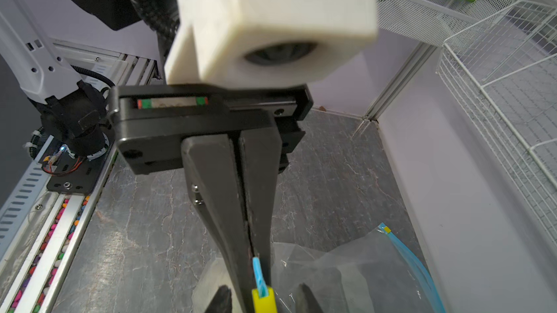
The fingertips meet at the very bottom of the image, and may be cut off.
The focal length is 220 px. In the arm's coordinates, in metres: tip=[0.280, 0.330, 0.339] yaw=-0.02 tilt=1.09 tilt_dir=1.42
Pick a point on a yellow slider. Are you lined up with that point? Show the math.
Yellow slider: at (265, 310)
Where the gripper would land if it went straight down: (261, 300)
Gap right in the picture ≈ 0.002 m
Gap up in the picture ≈ -0.003 m
Picture right, in the arm's axes = (cos(yaw), sin(yaw)) = (cos(-0.02), sin(-0.02)) = (1.000, -0.020)
Picture up, in the arm's axes = (-sin(yaw), cos(yaw)) = (0.020, 1.000)
Move = gap right × picture right + gap up × picture up = 0.002 × (1.000, -0.020) + (-0.003) × (0.020, 1.000) = (0.002, -0.003) m
New position = tip + move = (0.280, 0.330) + (0.002, -0.003) = (0.282, 0.327) m
Distance to move = √(0.002² + (-0.003)²) = 0.004 m
Lined up (within 0.02 m)? 0.004 < 0.02, so yes
